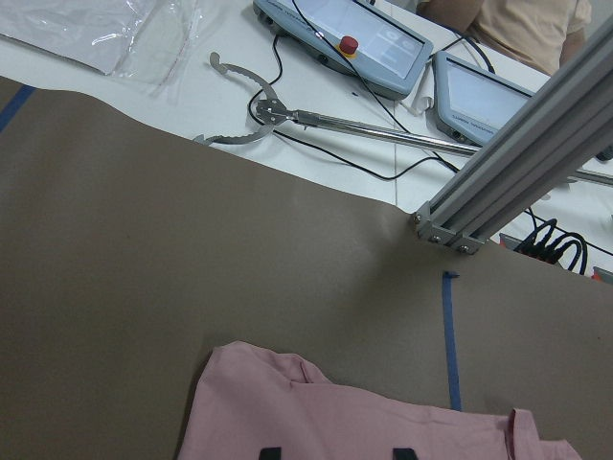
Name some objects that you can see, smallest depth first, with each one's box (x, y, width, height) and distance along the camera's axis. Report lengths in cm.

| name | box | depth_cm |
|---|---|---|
| pink cloth | [178, 342, 402, 118] | 29.7 |
| metal reacher grabber tool | [193, 52, 420, 134] | 59.8 |
| black cable bundle | [514, 218, 73, 57] | 60.6 |
| clear plastic bag | [114, 0, 89, 93] | 60.6 |

